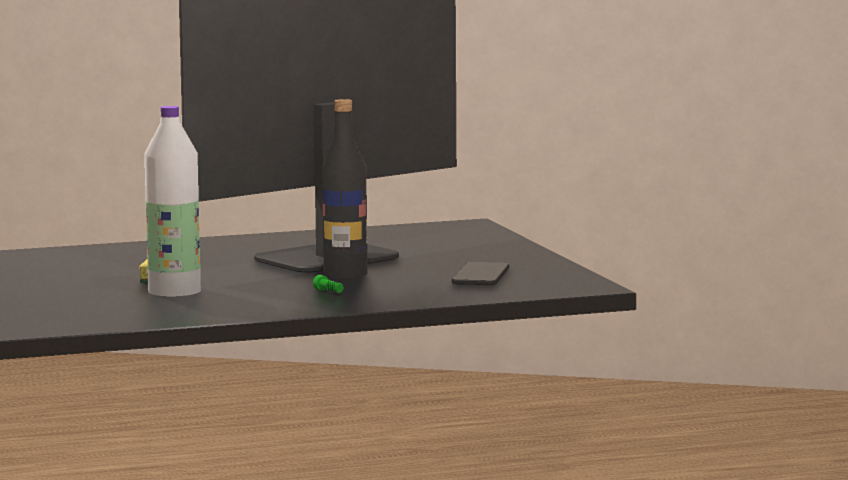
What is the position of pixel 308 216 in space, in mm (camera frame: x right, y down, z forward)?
(-308, -63, 7037)

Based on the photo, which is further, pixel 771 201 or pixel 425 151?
pixel 771 201

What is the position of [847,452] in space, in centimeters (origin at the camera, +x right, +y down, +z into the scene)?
(99.1, 49.7, 616.5)

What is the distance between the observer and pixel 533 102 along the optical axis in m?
6.82

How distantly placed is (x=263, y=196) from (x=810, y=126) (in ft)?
4.83

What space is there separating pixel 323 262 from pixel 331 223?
117 mm

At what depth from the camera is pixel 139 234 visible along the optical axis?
282.32 inches

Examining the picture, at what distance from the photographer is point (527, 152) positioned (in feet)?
22.48

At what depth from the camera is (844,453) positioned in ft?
20.20

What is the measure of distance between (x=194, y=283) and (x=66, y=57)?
2857mm

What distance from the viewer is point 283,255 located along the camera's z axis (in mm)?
4668

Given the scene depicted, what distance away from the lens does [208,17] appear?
4454 mm

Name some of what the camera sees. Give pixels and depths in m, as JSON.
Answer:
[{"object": "phone", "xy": [480, 273], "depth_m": 4.503}, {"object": "monitor", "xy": [291, 88], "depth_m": 4.583}]

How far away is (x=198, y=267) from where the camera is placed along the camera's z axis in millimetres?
4401

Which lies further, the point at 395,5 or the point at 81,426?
the point at 81,426

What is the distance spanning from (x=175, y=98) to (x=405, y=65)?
7.958 ft

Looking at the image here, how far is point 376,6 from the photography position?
183.99 inches
